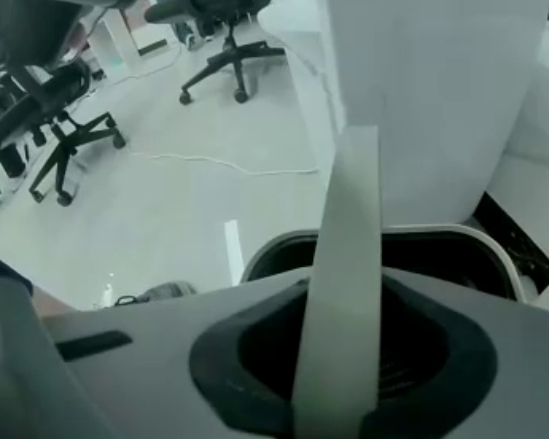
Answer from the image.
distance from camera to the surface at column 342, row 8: 10.7 centimetres
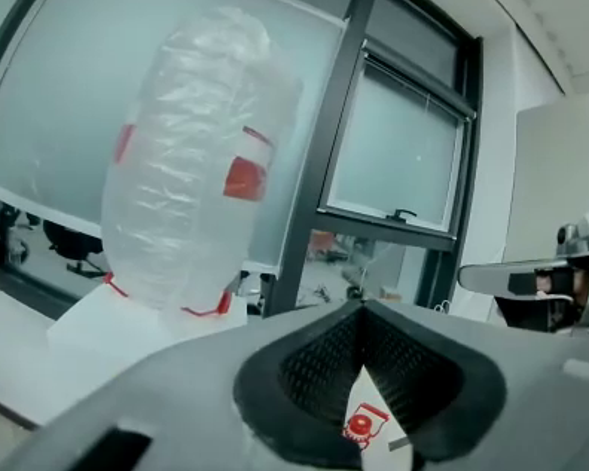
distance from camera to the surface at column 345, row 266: 119.7 centimetres
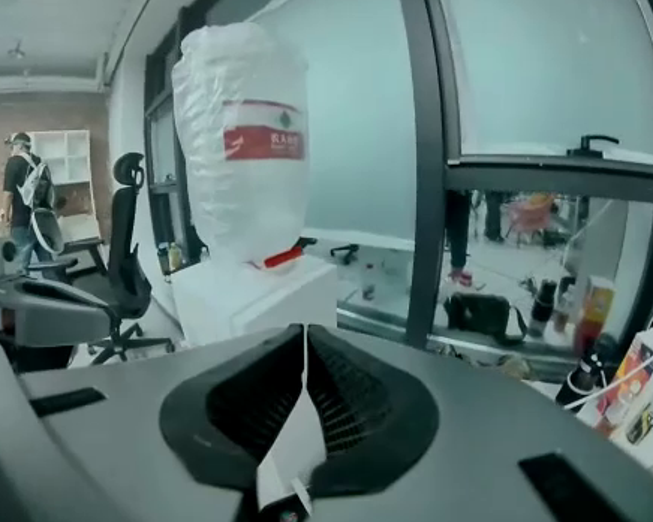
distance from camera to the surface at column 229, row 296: 38.5 centimetres
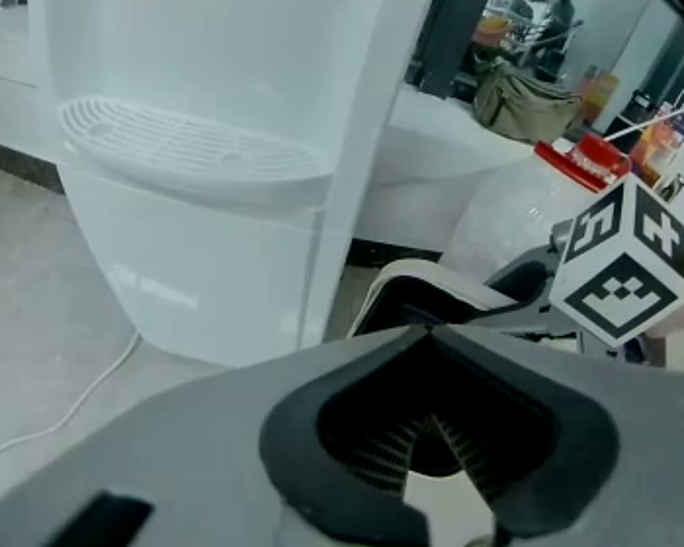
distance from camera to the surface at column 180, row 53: 17.1 centimetres
